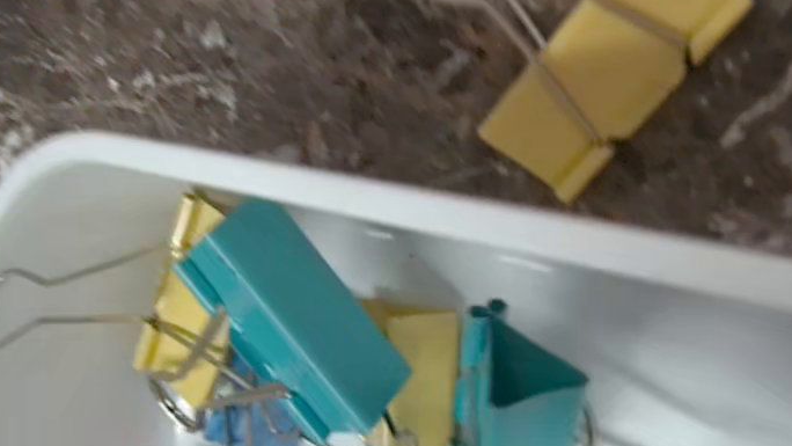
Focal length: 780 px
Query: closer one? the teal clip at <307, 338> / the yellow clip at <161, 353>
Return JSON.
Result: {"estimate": "teal clip"}
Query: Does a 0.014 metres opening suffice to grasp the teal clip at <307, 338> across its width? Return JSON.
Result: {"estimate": false}
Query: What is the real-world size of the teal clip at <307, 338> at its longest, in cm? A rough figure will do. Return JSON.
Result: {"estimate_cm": 5}
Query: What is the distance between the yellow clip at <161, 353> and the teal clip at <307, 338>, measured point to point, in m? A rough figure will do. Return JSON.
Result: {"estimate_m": 0.07}
